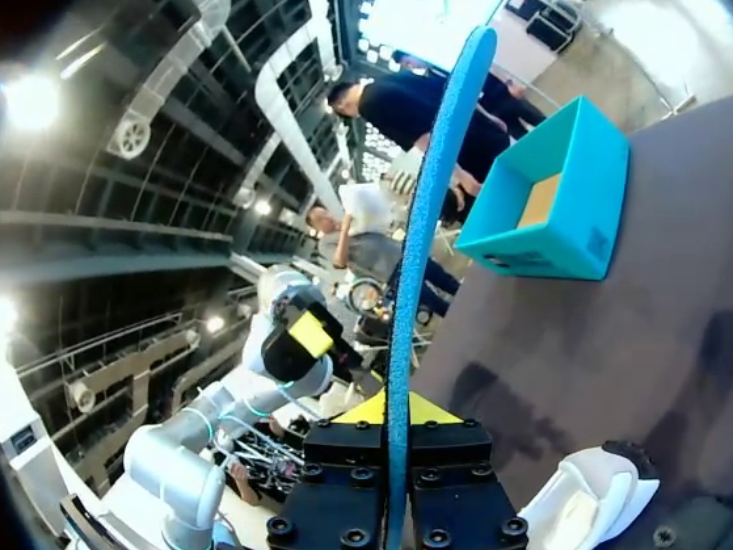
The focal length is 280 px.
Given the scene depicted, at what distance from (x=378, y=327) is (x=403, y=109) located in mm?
2069

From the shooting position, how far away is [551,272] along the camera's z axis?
0.41 m

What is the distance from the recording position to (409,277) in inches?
2.71

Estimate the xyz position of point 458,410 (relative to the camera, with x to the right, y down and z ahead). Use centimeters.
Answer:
(19.2, 28.9, 51.7)

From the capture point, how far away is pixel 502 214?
651 millimetres

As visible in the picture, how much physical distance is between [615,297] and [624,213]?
0.499ft

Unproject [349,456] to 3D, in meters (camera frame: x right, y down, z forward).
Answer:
(-0.006, 0.053, 0.069)

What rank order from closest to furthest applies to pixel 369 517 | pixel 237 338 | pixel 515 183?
1. pixel 369 517
2. pixel 515 183
3. pixel 237 338

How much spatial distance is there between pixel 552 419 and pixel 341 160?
284.83 inches

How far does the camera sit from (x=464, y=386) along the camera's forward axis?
21.50 inches

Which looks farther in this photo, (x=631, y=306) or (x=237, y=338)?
(x=237, y=338)

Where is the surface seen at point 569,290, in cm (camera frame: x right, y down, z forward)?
(33.3, 2.1, 36.6)

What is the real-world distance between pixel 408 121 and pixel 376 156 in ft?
19.61

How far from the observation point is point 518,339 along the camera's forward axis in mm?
448

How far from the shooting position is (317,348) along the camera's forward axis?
228 millimetres

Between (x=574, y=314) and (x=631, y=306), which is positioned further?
(x=574, y=314)

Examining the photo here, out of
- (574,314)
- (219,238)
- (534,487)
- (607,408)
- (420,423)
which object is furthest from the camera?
(219,238)

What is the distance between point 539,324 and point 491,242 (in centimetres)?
17.3

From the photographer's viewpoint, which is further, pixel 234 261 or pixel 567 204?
pixel 234 261

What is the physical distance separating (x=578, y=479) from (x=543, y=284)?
0.41 metres

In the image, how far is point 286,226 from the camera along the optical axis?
6.81 metres

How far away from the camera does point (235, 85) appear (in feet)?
10.75

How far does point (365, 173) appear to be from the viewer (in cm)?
670.4
